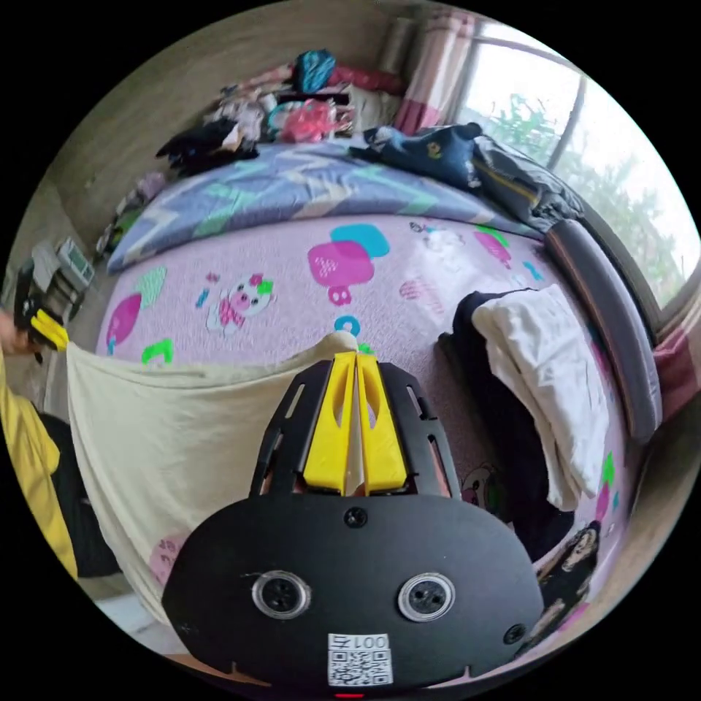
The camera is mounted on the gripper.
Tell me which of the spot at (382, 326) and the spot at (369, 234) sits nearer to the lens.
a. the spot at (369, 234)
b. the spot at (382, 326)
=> b. the spot at (382, 326)
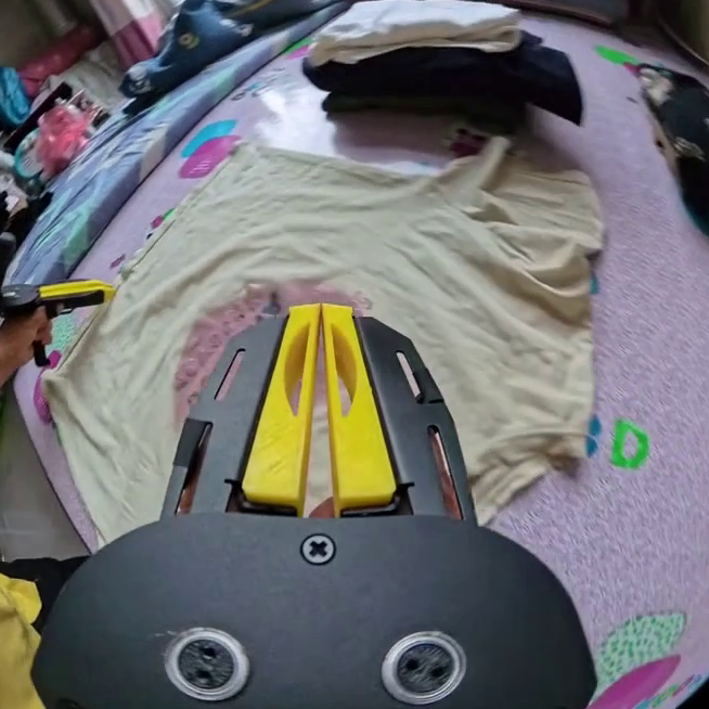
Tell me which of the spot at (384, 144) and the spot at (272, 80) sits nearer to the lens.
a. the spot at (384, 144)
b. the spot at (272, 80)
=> a. the spot at (384, 144)
